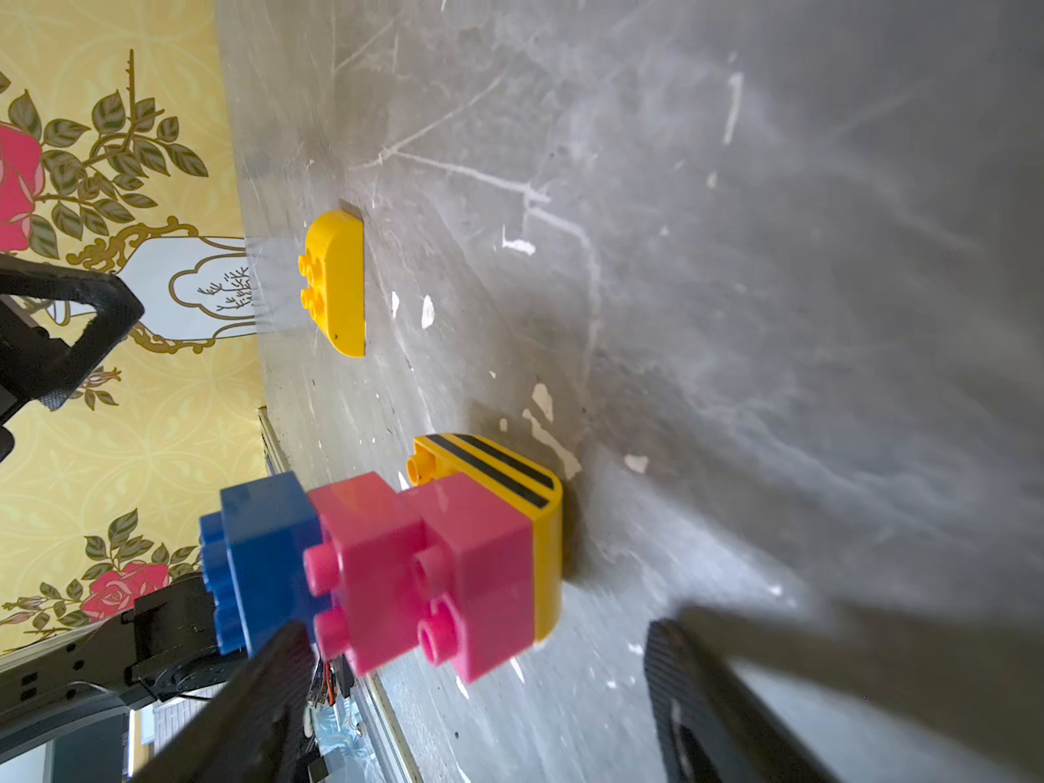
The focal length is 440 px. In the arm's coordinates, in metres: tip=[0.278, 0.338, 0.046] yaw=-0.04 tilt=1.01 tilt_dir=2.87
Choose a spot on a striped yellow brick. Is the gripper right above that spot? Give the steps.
Striped yellow brick: pixel (513, 475)
Where the gripper would land: (472, 645)
Error right in the image: about -0.018 m (measured parallel to the ground, though from here the point appears right of the landing spot)
Error up in the image: about 0.023 m
Image right, in the arm's axes = (cos(yaw), sin(yaw)) = (cos(-0.04), sin(-0.04)) = (0.999, -0.040)
Image up, in the arm's axes = (-sin(yaw), cos(yaw)) = (0.040, 0.999)
Move = error right * image right + error up * image up = -0.018 * (0.999, -0.040) + 0.023 * (0.040, 0.999) = (-0.017, 0.024) m
Target = tip + move = (0.278, 0.338) + (-0.017, 0.024) = (0.261, 0.362) m
Length of the move = sqrt((-0.017)^2 + 0.024^2) = 0.029 m
Lined up (within 0.02 m)? 0.029 >= 0.02, so no
